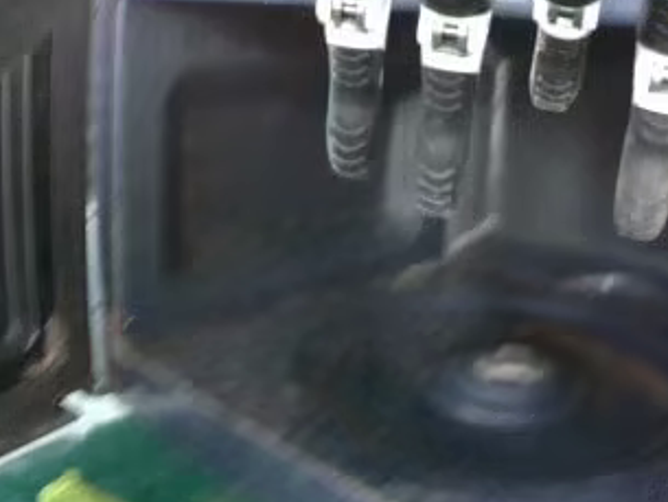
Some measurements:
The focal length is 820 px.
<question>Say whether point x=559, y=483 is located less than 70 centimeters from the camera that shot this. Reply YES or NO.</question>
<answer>YES</answer>
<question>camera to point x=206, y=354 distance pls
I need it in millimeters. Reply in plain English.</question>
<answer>Point x=206, y=354 appears at a camera distance of 423 millimeters.</answer>
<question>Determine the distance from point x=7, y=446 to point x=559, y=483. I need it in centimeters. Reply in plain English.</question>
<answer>The 3D distance between point x=7, y=446 and point x=559, y=483 comes to 26.5 centimeters.</answer>
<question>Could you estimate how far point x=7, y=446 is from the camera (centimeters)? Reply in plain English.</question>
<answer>From the lens, point x=7, y=446 is about 39.9 centimeters away.</answer>
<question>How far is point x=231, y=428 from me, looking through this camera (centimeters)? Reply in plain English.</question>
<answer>The distance between the lens and point x=231, y=428 is 36.7 centimeters.</answer>
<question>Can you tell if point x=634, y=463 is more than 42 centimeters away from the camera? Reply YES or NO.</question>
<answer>NO</answer>
